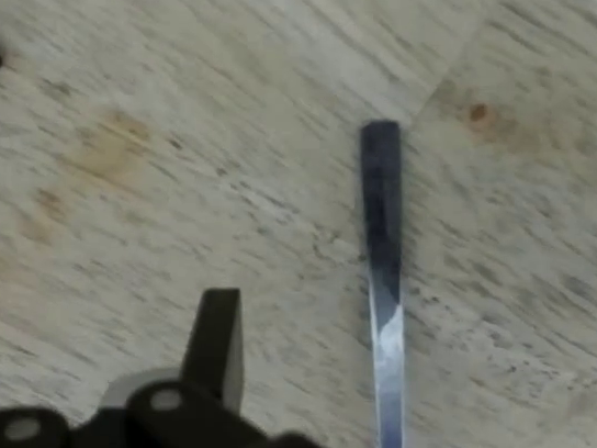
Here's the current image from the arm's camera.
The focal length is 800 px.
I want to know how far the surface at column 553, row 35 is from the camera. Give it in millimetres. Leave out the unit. 150
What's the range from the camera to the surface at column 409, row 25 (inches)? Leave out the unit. 5.9
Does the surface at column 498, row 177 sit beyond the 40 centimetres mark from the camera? Nope
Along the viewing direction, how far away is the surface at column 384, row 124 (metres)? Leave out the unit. 0.157
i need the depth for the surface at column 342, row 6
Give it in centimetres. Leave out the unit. 15.0
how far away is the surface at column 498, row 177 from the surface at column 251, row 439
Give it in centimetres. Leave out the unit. 8.5
